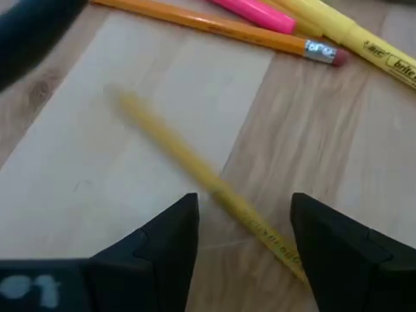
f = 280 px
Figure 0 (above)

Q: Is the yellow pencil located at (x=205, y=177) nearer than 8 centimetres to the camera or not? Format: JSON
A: {"result": false}
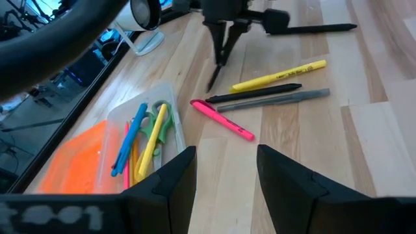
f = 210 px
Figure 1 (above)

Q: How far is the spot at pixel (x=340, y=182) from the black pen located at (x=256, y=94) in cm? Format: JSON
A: {"result_cm": 15.5}
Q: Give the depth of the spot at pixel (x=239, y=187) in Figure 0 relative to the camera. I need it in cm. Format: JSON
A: {"result_cm": 11.5}
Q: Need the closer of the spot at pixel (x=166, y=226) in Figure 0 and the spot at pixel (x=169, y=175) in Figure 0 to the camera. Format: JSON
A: {"result": "spot at pixel (x=166, y=226) in Figure 0"}
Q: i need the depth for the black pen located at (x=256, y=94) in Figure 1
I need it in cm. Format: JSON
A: {"result_cm": 30.3}
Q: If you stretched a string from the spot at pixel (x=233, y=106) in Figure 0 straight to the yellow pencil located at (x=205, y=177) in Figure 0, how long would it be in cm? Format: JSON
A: {"result_cm": 3.6}
